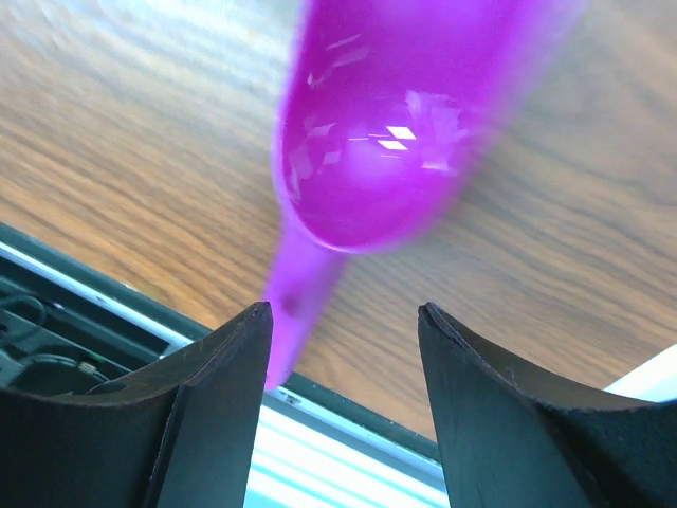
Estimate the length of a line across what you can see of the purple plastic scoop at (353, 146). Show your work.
Actual size ≈ 7.5 cm
Edges: (284, 100), (444, 207)
Size in the image = √((444 − 284)² + (207 − 100)²) = 192 px
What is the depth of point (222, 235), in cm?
19.1
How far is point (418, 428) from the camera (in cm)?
25.2
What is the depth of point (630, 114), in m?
0.142
